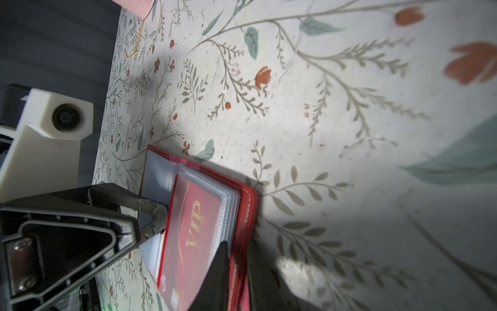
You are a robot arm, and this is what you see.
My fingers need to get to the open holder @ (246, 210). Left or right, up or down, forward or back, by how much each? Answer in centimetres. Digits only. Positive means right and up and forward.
(0, 2, 1)

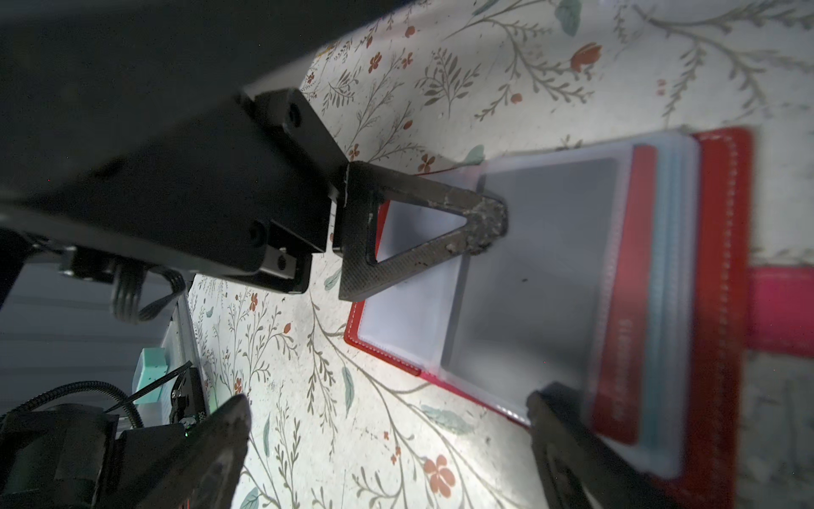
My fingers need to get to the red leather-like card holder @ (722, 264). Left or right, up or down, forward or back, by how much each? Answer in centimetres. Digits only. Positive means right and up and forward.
(9, 5, 1)

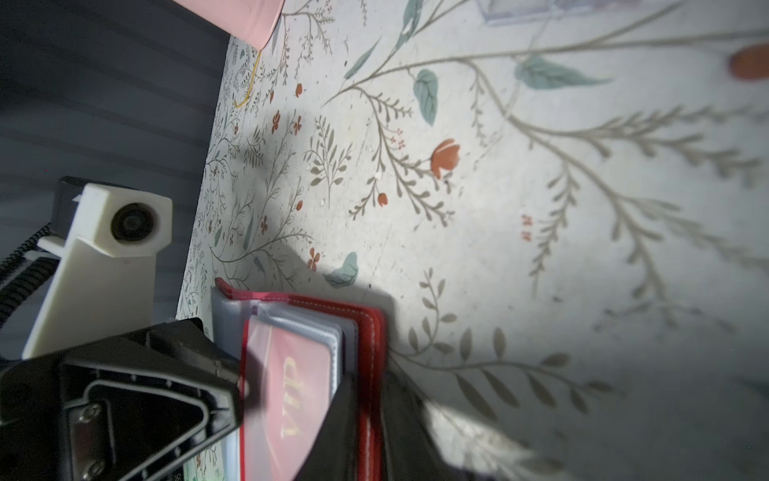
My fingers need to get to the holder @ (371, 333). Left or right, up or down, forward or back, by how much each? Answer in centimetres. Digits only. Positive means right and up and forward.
(0, 2, 1)

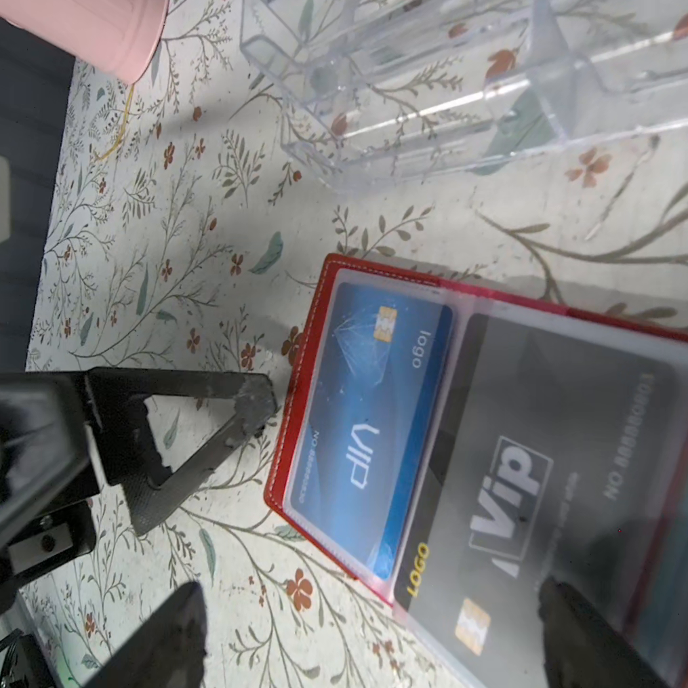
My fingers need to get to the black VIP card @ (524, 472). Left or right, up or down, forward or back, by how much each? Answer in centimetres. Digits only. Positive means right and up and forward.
(4, 1, 3)

